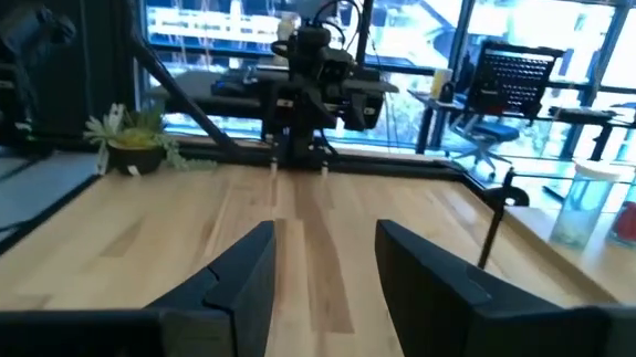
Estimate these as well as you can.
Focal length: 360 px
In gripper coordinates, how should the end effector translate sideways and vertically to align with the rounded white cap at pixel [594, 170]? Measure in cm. 19.2 centimeters right and 2.8 centimeters down.
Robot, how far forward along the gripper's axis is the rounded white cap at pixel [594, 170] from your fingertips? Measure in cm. 13.2 centimeters.
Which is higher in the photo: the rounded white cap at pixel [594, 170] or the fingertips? The rounded white cap at pixel [594, 170].
